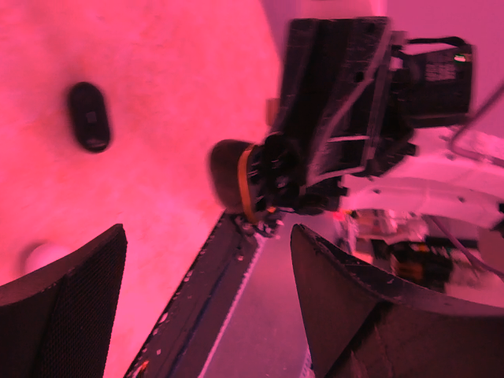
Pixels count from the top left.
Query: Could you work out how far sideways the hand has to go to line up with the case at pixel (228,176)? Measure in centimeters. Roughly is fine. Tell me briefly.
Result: About 1 centimetre right, I think.
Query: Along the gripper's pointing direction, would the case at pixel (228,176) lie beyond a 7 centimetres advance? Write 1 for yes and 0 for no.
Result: 0
